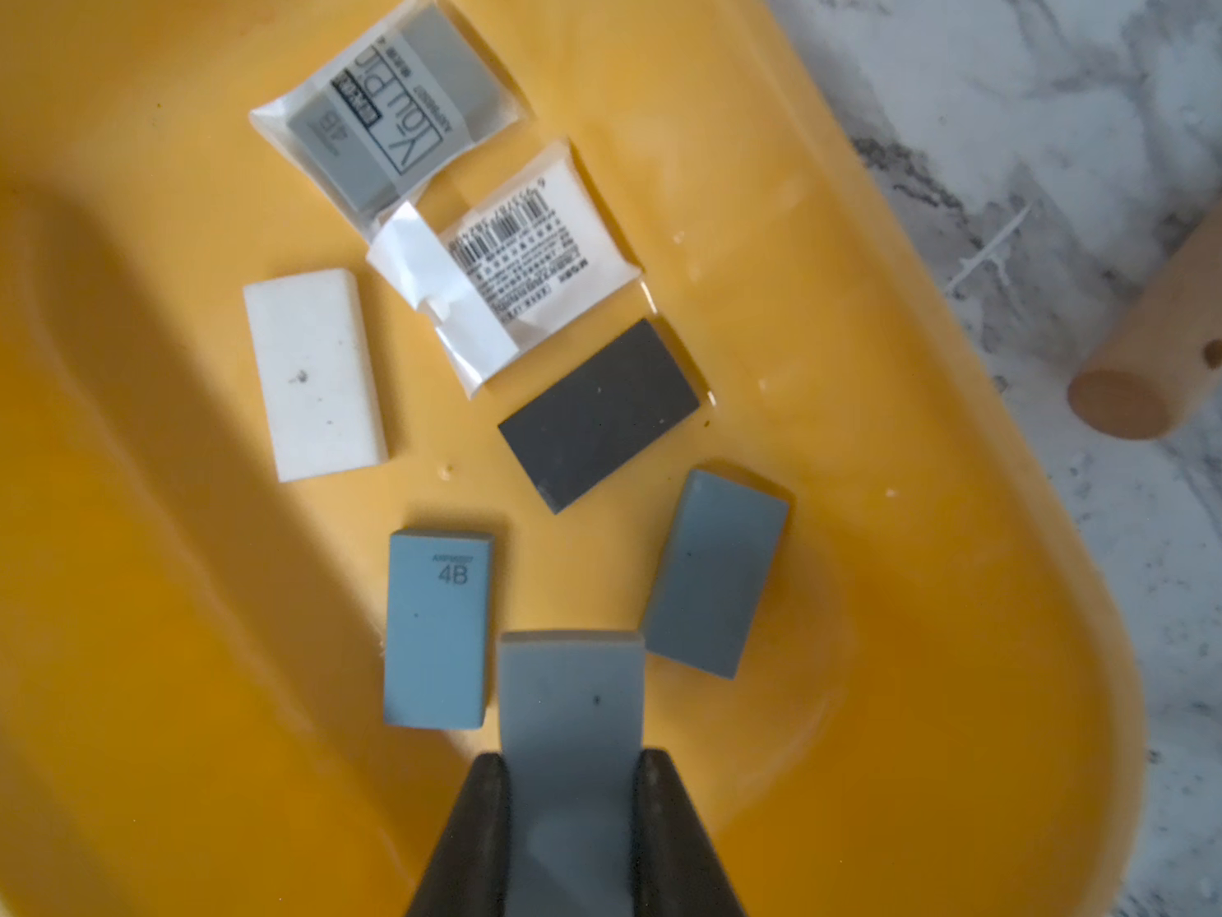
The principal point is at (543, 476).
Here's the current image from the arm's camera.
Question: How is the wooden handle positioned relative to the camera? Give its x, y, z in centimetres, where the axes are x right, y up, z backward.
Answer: 15.0, 3.8, -12.8

